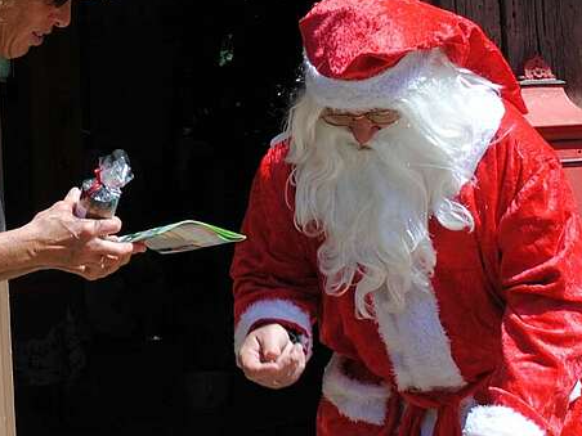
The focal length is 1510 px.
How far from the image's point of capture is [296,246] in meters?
2.59

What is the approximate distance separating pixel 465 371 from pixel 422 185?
0.97ft

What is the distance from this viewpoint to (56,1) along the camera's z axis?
2.28 metres

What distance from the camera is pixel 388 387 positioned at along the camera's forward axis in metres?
2.52

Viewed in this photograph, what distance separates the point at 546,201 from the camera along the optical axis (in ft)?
7.70

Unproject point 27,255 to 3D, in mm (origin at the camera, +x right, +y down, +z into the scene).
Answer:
(-370, 53, 2095)

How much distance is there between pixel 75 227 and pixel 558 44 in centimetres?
231

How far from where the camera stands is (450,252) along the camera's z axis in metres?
2.42

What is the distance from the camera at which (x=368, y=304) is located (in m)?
2.48

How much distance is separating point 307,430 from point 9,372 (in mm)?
3039

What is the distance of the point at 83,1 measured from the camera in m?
7.98

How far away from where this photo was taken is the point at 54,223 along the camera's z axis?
83.2 inches

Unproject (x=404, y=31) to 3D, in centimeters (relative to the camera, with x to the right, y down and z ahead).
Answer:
(17, -29, 236)

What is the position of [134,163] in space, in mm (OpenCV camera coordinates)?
(-834, -288, 8014)

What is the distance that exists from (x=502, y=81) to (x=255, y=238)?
1.59 feet

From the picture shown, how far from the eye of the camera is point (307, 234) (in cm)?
255
